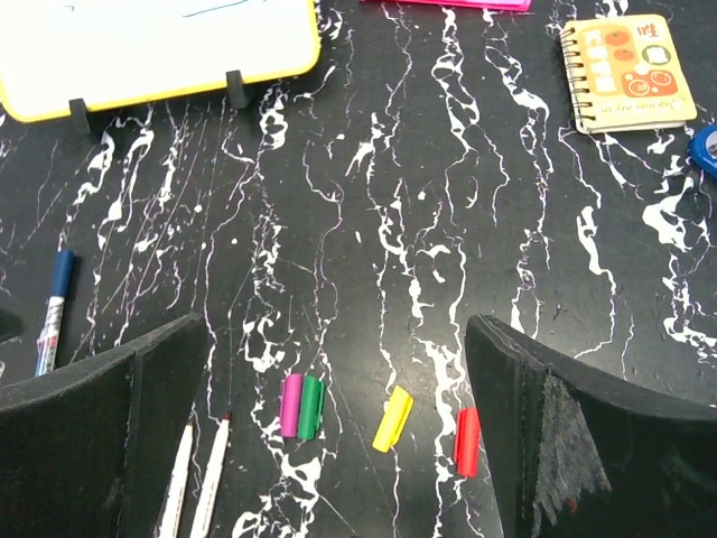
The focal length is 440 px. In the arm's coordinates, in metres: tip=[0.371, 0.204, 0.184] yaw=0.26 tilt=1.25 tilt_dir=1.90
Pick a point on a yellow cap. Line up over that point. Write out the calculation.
Yellow cap: at (401, 402)
Going straight down, the gripper lands at: (391, 382)
Gap right in the picture: about 0.007 m
Gap up in the picture: about -0.015 m
Picture right, in the arm's axes = (cos(yaw), sin(yaw)) = (cos(0.26), sin(0.26)) = (0.966, 0.257)
Picture up, in the arm's axes = (-sin(yaw), cos(yaw)) = (-0.257, 0.966)
Move = gap right * picture right + gap up * picture up = 0.007 * (0.966, 0.257) + (-0.015) * (-0.257, 0.966) = (0.011, -0.013) m
New position = tip + move = (0.371, 0.204) + (0.011, -0.013) = (0.382, 0.191) m
Distance to move = sqrt(0.011^2 + (-0.013)^2) = 0.017 m
Lined up already (within 0.02 m)? 0.017 < 0.02, so yes
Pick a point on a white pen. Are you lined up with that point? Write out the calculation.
White pen: at (210, 487)
Going straight down, the gripper lands at: (391, 382)
Gap right in the picture: about -0.122 m
Gap up in the picture: about -0.066 m
Picture right, in the arm's axes = (cos(yaw), sin(yaw)) = (cos(0.26), sin(0.26)) = (0.966, 0.257)
Picture up, in the arm's axes = (-sin(yaw), cos(yaw)) = (-0.257, 0.966)
Move = gap right * picture right + gap up * picture up = -0.122 * (0.966, 0.257) + (-0.066) * (-0.257, 0.966) = (-0.101, -0.095) m
New position = tip + move = (0.371, 0.204) + (-0.101, -0.095) = (0.270, 0.109) m
Distance to move = sqrt((-0.101)^2 + (-0.095)^2) = 0.139 m
Lined up (within 0.02 m)? 0.139 >= 0.02, so no
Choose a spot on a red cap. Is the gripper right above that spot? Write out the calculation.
Red cap: at (468, 426)
Going straight down, the gripper lands at: (391, 382)
Gap right in the picture: about 0.049 m
Gap up in the picture: about -0.031 m
Picture right, in the arm's axes = (cos(yaw), sin(yaw)) = (cos(0.26), sin(0.26)) = (0.966, 0.257)
Picture up, in the arm's axes = (-sin(yaw), cos(yaw)) = (-0.257, 0.966)
Move = gap right * picture right + gap up * picture up = 0.049 * (0.966, 0.257) + (-0.031) * (-0.257, 0.966) = (0.055, -0.017) m
New position = tip + move = (0.371, 0.204) + (0.055, -0.017) = (0.426, 0.187) m
Distance to move = sqrt(0.055^2 + (-0.017)^2) = 0.058 m
Lined up (within 0.02 m)? 0.058 >= 0.02, so no
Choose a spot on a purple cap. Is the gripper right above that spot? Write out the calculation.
Purple cap: at (295, 381)
Going straight down, the gripper lands at: (391, 382)
Gap right in the picture: about -0.066 m
Gap up in the picture: about 0.001 m
Picture right, in the arm's axes = (cos(yaw), sin(yaw)) = (cos(0.26), sin(0.26)) = (0.966, 0.257)
Picture up, in the arm's axes = (-sin(yaw), cos(yaw)) = (-0.257, 0.966)
Move = gap right * picture right + gap up * picture up = -0.066 * (0.966, 0.257) + 0.001 * (-0.257, 0.966) = (-0.064, -0.016) m
New position = tip + move = (0.371, 0.204) + (-0.064, -0.016) = (0.307, 0.188) m
Distance to move = sqrt((-0.064)^2 + (-0.016)^2) = 0.066 m
Lined up (within 0.02 m)? 0.066 >= 0.02, so no
